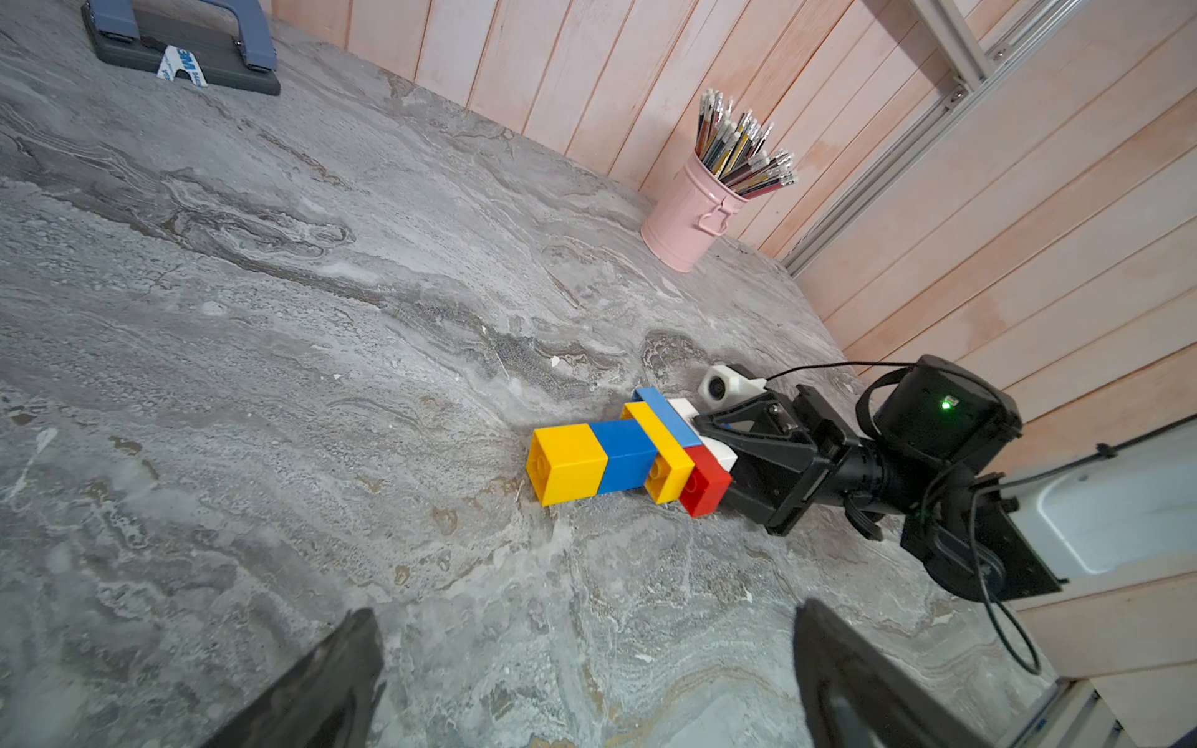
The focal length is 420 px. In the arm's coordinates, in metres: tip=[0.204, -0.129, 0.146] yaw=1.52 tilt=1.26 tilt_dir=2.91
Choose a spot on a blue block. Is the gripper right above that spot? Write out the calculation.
Blue block: at (623, 452)
Going straight down, the gripper lands at: (437, 703)
Error right in the image: about 0.070 m
Error up in the image: about 0.114 m
Image right, in the arm's axes = (cos(yaw), sin(yaw)) = (cos(1.52), sin(1.52)) = (0.051, 0.999)
Image up, in the arm's axes = (-sin(yaw), cos(yaw)) = (-0.999, 0.051)
Move = error right * image right + error up * image up = 0.070 * (0.051, 0.999) + 0.114 * (-0.999, 0.051) = (-0.110, 0.076) m
Target = tip + move = (0.204, -0.129) + (-0.110, 0.076) = (0.094, -0.053) m
Distance to move = sqrt((-0.110)^2 + 0.076^2) = 0.134 m
Lined up (within 0.02 m)? 0.134 >= 0.02, so no
